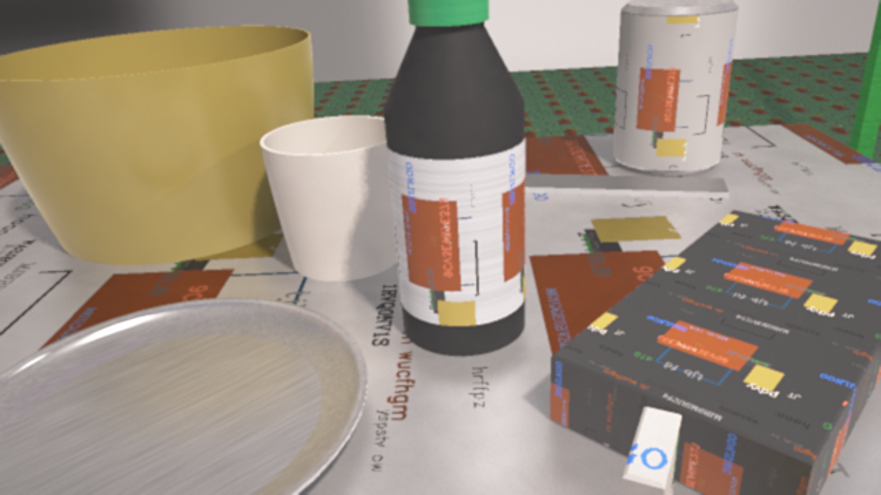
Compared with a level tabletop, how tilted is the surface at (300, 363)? 1°
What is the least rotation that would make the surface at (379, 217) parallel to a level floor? 84°
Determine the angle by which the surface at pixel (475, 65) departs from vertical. 27°
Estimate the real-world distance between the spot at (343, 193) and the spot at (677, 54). 24.1 cm
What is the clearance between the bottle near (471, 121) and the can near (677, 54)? 19.5 cm
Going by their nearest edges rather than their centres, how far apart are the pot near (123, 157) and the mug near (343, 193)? 1.3 cm
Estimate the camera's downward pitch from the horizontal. 25°
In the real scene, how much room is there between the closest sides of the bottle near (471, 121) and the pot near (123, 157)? 11.5 cm
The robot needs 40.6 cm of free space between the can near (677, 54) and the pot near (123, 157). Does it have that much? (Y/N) N
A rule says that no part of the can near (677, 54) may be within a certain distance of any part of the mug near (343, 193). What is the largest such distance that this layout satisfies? 16.4 cm
